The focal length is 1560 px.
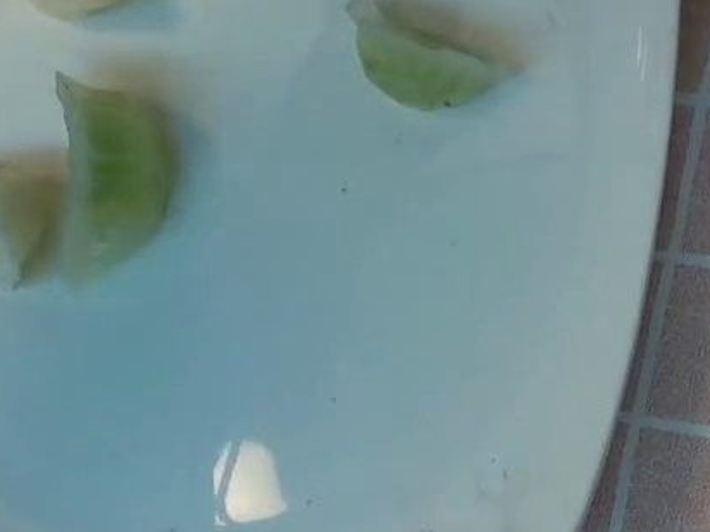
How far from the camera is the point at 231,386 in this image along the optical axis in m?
0.389

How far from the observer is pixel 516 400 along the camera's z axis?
357 mm

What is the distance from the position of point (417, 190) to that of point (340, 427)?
0.062m

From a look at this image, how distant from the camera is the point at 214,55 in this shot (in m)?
0.422

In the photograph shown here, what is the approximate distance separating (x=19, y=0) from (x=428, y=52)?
0.442 feet

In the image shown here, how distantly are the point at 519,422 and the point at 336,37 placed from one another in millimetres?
118

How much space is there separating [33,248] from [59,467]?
0.186 feet

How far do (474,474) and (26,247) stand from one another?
0.438ft

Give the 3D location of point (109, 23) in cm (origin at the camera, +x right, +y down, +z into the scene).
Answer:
(-6.8, -6.7, 43.9)

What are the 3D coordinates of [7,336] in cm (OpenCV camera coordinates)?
(-9.3, 1.9, 42.0)

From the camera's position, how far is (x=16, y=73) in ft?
1.462

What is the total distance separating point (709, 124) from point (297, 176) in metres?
0.104

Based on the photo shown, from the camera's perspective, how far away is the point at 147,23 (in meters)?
0.434

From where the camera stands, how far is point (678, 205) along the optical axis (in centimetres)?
36.1

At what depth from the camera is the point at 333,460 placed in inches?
14.63

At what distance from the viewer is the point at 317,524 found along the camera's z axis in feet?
1.208

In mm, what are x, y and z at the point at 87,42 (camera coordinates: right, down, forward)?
(-74, -62, 439)

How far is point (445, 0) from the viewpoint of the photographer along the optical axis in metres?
0.399
